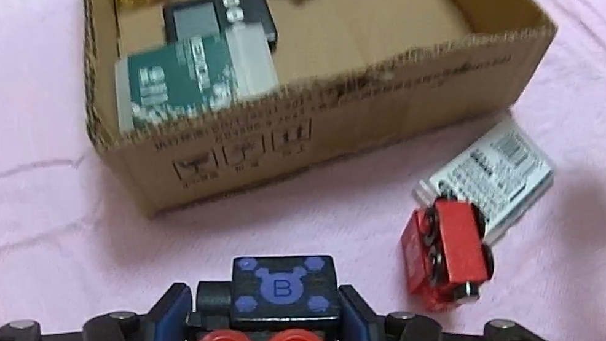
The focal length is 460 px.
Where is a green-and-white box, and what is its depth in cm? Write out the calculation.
Location: (196, 80)
Edges: (117, 96), (271, 56)
Apparent size = √((271 − 117)² + (96 − 56)²) = 159 px
Physical size ≈ 8.1 cm
Distance = focal length × physical size ÷ apparent size = 460 × 8.1 ÷ 159 = 23.4 cm
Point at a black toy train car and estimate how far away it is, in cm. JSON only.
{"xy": [270, 320], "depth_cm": 13.0}
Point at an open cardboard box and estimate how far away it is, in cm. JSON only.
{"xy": [331, 154], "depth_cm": 25.2}
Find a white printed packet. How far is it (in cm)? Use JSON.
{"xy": [497, 172], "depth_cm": 24.6}
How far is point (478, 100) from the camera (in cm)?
24.8
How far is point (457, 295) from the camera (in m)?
0.18
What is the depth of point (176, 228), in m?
0.25
